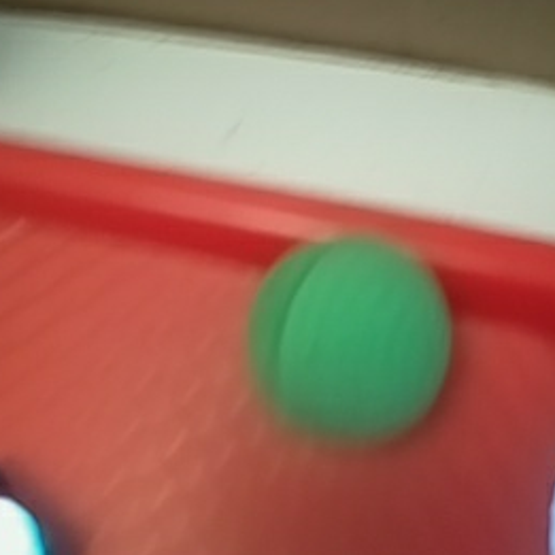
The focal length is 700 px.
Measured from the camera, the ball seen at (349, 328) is 0.126 m away.
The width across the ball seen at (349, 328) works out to 0.038 m.
